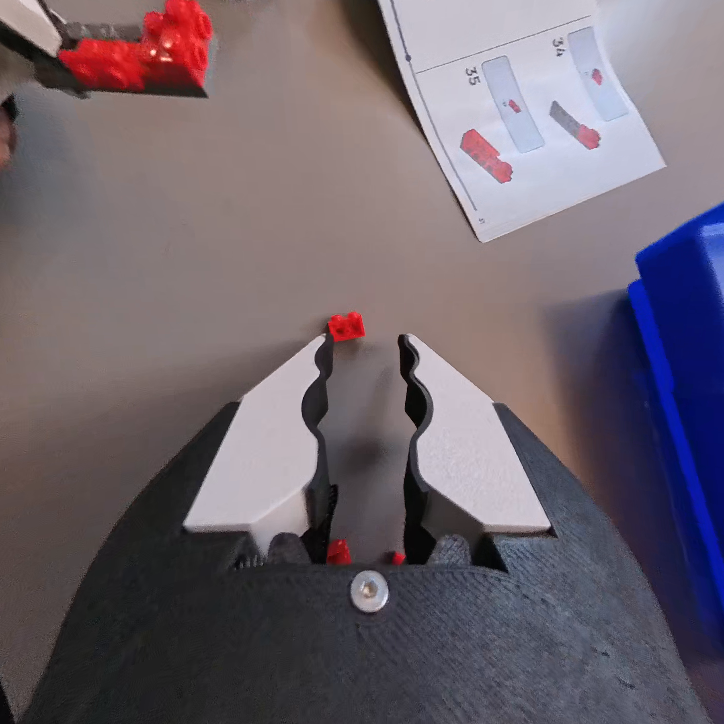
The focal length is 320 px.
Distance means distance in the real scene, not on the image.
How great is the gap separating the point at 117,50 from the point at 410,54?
6.10 inches

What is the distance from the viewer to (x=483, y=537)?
62 mm

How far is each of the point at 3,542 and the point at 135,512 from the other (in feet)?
0.44

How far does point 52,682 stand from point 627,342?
0.23 meters

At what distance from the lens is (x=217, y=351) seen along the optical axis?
155 mm

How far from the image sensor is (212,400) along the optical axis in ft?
0.49

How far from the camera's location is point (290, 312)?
0.16 metres

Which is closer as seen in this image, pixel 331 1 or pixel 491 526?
pixel 491 526

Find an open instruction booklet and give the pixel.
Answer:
(527, 108)

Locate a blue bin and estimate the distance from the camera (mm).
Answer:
(702, 400), 126 mm

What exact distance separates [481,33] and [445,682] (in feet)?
0.88

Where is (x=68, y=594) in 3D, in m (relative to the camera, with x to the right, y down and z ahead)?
(-0.121, 0.096, 0.135)

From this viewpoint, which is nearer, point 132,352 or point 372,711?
point 372,711

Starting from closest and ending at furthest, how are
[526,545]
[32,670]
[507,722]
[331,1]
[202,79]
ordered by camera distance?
1. [507,722]
2. [526,545]
3. [202,79]
4. [32,670]
5. [331,1]

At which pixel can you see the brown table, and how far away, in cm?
[193, 254], 16.1 cm

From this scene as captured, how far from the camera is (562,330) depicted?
167mm

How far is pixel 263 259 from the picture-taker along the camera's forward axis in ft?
0.54

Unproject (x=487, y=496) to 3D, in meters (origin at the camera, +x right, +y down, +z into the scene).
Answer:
(0.027, 0.029, 0.068)

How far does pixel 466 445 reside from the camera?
0.08 meters

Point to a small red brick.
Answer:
[347,327]

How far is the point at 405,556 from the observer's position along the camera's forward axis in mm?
144
